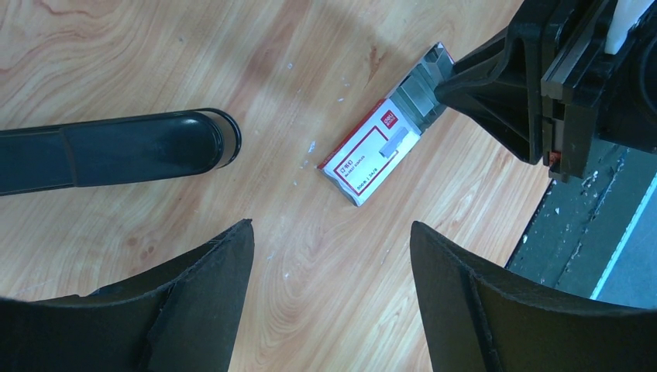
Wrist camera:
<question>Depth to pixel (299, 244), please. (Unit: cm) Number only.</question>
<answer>23.6</answer>
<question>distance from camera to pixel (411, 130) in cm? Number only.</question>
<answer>23.7</answer>
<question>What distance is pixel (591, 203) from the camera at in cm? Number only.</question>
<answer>32.2</answer>
